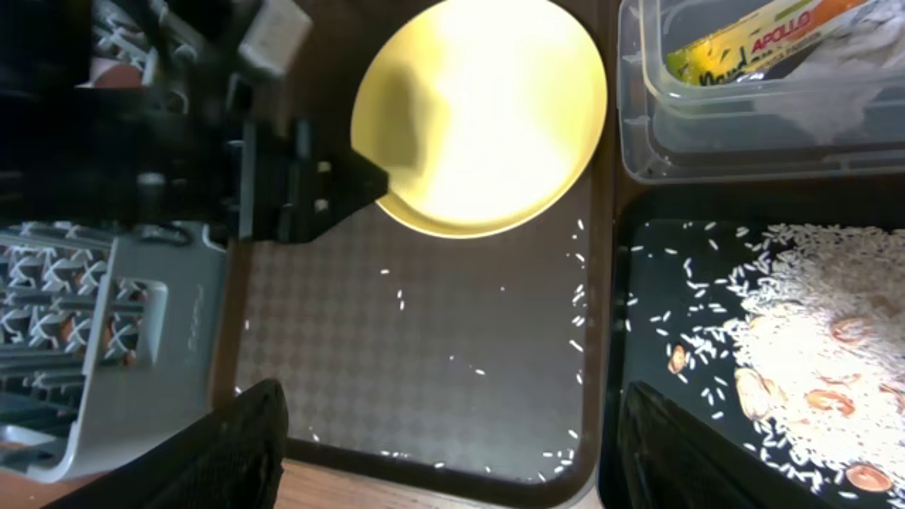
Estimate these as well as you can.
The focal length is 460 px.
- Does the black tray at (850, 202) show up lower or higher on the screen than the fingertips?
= higher
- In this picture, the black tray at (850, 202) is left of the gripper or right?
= right
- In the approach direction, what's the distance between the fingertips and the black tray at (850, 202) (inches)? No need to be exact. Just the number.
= 7
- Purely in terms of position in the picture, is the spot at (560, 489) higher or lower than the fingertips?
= lower
